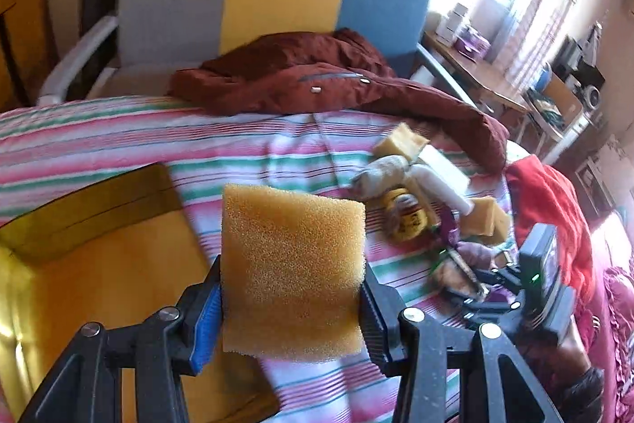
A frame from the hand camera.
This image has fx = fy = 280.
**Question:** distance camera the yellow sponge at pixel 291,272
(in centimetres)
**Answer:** 9.6 centimetres or so.

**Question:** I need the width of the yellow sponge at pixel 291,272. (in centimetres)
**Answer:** Close to 5.3 centimetres.

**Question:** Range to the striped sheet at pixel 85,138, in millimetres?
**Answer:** About 345 millimetres from the camera.

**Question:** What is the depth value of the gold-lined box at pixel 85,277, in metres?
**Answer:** I'd say 0.238 metres.

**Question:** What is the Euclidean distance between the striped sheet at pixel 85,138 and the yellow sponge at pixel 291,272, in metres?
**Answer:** Somewhere around 0.422 metres.

